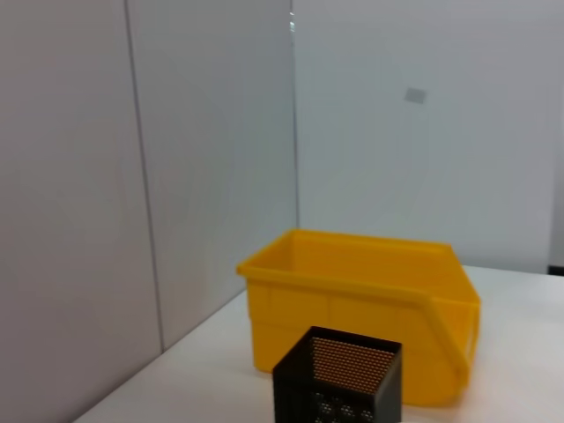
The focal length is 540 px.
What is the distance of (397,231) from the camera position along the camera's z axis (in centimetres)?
89.5

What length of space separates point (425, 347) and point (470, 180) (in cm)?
43.7

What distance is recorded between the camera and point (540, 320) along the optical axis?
65.1 centimetres

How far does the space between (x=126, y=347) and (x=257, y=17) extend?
0.48 m

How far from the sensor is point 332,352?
0.41m

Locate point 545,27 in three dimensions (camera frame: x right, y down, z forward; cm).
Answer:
(37.0, -25.7, 74.6)

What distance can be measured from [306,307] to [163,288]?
0.18m

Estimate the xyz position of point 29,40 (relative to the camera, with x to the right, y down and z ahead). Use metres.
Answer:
(-0.196, -0.138, 0.430)

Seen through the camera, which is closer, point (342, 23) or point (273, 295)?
point (273, 295)

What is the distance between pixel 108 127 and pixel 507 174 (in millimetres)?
586

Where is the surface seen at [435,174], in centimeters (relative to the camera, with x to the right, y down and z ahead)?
(25.1, -6.3, 84.8)

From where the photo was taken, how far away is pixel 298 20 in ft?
2.85

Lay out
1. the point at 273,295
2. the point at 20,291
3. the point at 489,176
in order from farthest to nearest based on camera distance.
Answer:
the point at 489,176, the point at 273,295, the point at 20,291

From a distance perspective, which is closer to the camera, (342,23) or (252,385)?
(252,385)

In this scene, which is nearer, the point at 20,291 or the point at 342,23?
the point at 20,291

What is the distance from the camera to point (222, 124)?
70.0 centimetres

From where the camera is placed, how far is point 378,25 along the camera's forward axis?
0.83m

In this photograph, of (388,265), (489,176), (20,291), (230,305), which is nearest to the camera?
(20,291)

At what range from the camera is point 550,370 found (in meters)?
0.54

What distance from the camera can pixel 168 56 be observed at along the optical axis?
1.930ft

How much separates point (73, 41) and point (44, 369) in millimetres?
286

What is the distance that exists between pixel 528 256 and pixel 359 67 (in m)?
0.39

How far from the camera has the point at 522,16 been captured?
0.75 meters
